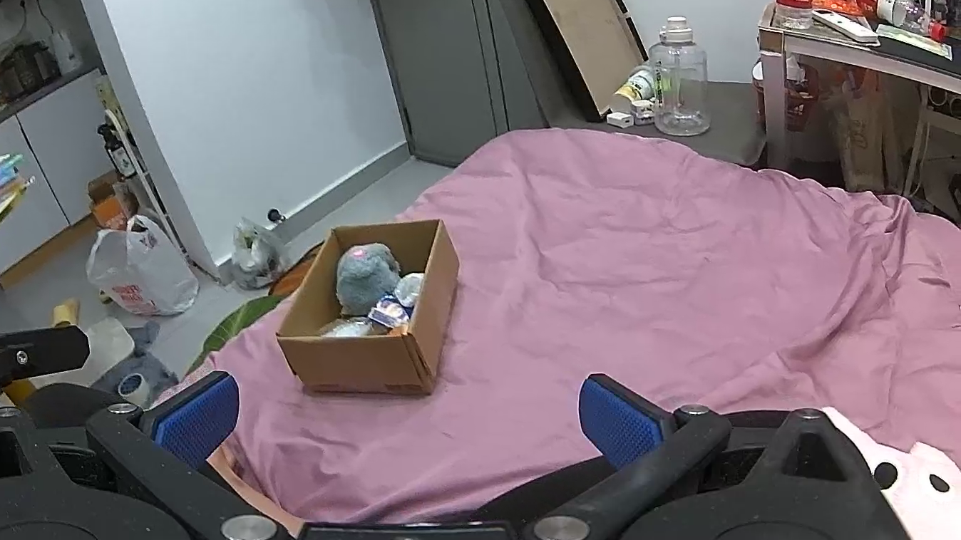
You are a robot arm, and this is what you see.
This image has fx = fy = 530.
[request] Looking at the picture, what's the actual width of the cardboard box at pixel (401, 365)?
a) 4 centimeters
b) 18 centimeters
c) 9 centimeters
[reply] b
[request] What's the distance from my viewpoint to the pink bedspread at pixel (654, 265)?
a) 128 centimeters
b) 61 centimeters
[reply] b
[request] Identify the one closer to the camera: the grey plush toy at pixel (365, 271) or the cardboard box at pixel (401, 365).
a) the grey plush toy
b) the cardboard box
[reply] b
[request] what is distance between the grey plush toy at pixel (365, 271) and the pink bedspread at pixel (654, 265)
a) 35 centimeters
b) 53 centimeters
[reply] a
